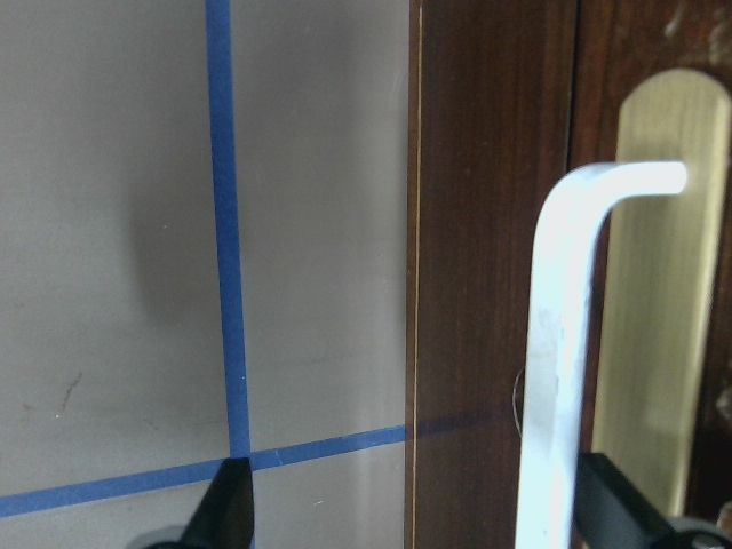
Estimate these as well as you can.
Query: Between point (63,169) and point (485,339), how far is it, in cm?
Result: roughly 18.4cm
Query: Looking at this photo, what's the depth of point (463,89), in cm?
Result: 21.2cm, roughly.
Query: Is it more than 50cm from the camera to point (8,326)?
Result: no
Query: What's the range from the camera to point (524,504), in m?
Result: Its depth is about 0.134m.
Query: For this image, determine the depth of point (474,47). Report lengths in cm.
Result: About 20.2cm from the camera.
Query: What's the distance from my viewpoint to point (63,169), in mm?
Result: Depth: 215mm.
